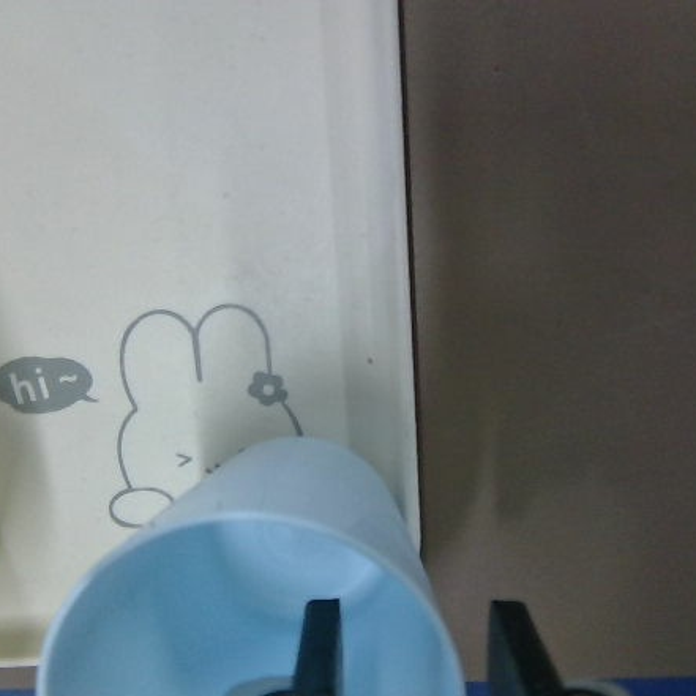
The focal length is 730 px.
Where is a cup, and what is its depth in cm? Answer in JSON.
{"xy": [187, 616], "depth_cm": 18.5}
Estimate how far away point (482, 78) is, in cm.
18.6
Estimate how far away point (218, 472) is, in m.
0.185
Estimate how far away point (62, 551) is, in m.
0.214
